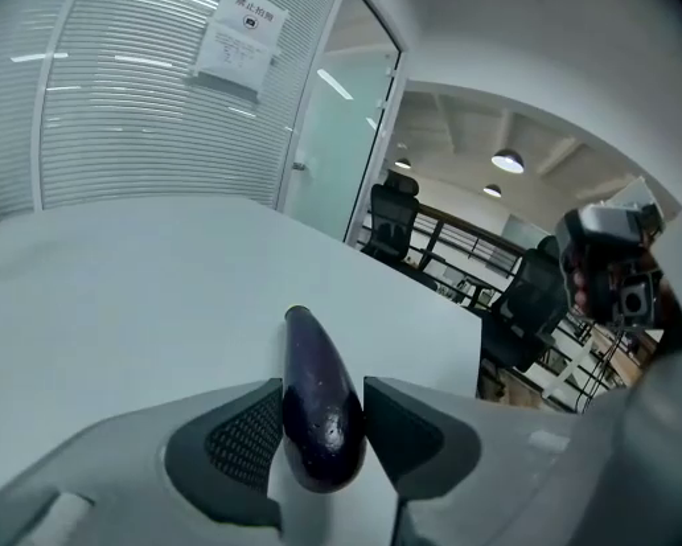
Operator: What distance is the spot at (x=463, y=164) from the camera at?
Robot: about 4.206 meters
Operator: Measure the straight-line distance from the spot at (x=291, y=213) to the spot at (x=274, y=154).
Robot: about 1.465 meters
Operator: Determine the distance from the spot at (x=374, y=405) to the spot at (x=251, y=357).
Robot: about 0.129 meters
